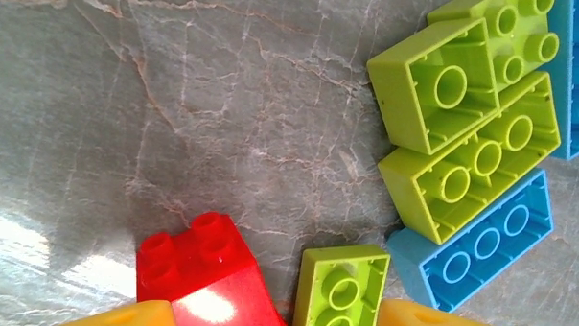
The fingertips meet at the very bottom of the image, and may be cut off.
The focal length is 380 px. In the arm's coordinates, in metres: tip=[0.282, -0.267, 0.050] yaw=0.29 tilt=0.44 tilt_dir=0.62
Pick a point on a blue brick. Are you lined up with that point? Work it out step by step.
Blue brick: pixel (478, 244)
Spot straight below the gripper: (263, 303)
Offset right in the picture ≈ 0.097 m
Offset up in the picture ≈ -0.010 m (as if seen from straight overhead; perspective puts the point's pixel above the landing spot)
Picture right, in the arm's axes = (cos(yaw), sin(yaw)) = (cos(0.29), sin(0.29)) = (0.958, 0.286)
Picture up, in the arm's axes = (-sin(yaw), cos(yaw)) = (-0.286, 0.958)
Move = offset right × picture right + offset up × picture up = 0.097 × (0.958, 0.286) + (-0.010) × (-0.286, 0.958) = (0.096, 0.018) m
Goal = tip + move = (0.282, -0.267) + (0.096, 0.018) = (0.378, -0.249) m
Distance to move = √(0.096² + 0.018²) = 0.098 m
Lined up (within 0.02 m)? 0.098 ≥ 0.02, so no
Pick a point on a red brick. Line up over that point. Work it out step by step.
Red brick: pixel (217, 315)
Spot straight below the gripper: (263, 303)
Offset right in the picture ≈ -0.012 m
Offset up in the picture ≈ -0.001 m
Picture right, in the arm's axes = (cos(yaw), sin(yaw)) = (cos(0.29), sin(0.29)) = (0.958, 0.286)
Picture up, in the arm's axes = (-sin(yaw), cos(yaw)) = (-0.286, 0.958)
Move = offset right × picture right + offset up × picture up = -0.012 × (0.958, 0.286) + (-0.001) × (-0.286, 0.958) = (-0.011, -0.004) m
Goal = tip + move = (0.282, -0.267) + (-0.011, -0.004) = (0.271, -0.271) m
Distance to move = √((-0.011)² + (-0.004)²) = 0.012 m
Already lined up (within 0.02 m)? 0.012 < 0.02, so yes
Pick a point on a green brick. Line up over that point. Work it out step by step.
Green brick: pixel (339, 320)
Spot straight below the gripper: (263, 303)
Offset right in the picture ≈ 0.041 m
Offset up in the picture ≈ -0.035 m
Picture right, in the arm's axes = (cos(yaw), sin(yaw)) = (cos(0.29), sin(0.29)) = (0.958, 0.286)
Picture up, in the arm's axes = (-sin(yaw), cos(yaw)) = (-0.286, 0.958)
Move = offset right × picture right + offset up × picture up = 0.041 × (0.958, 0.286) + (-0.035) × (-0.286, 0.958) = (0.049, -0.022) m
Goal = tip + move = (0.282, -0.267) + (0.049, -0.022) = (0.331, -0.289) m
Distance to move = √(0.049² + (-0.022)²) = 0.054 m
Already lined up (within 0.02 m)? 0.054 ≥ 0.02, so no
